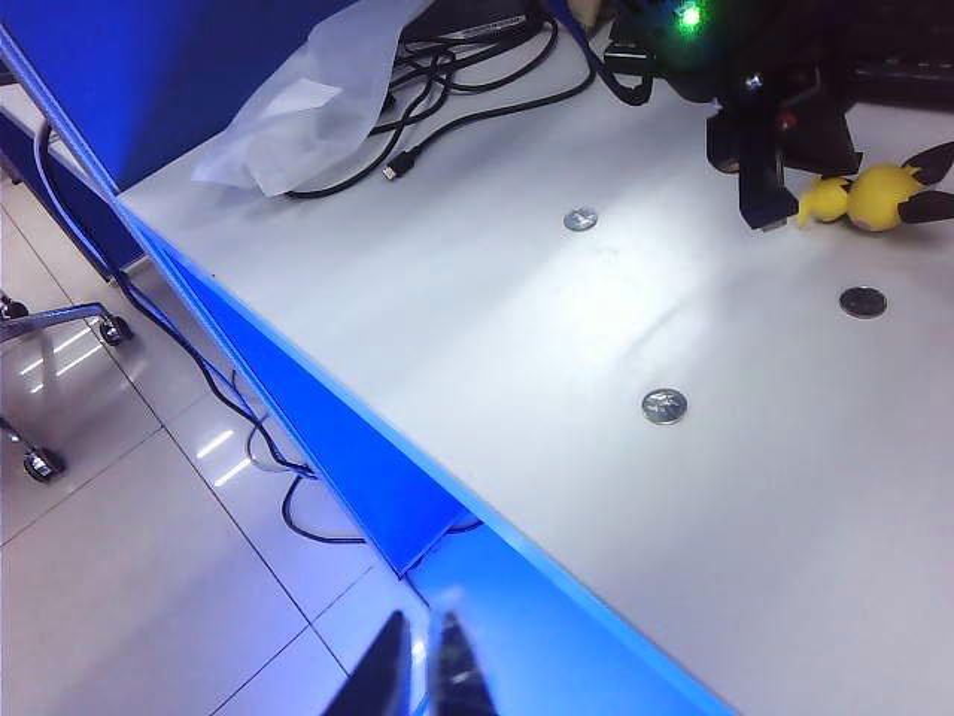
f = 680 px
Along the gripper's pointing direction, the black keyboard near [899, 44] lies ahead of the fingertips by 0.35 m.
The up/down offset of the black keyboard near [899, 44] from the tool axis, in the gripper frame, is 0.03 m up.
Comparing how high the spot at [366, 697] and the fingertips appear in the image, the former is lower.
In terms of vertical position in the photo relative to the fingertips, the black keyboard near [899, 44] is further up.
